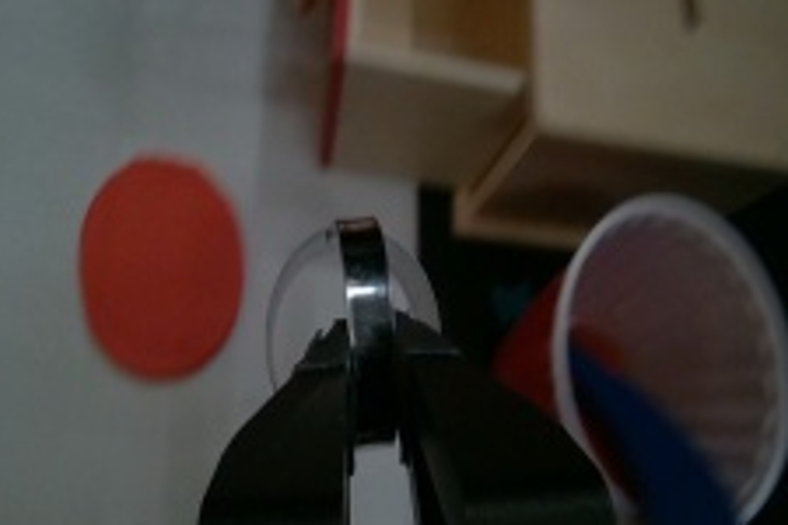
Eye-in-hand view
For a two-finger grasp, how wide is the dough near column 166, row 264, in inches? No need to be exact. 4 in
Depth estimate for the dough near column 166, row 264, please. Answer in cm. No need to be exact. 31 cm
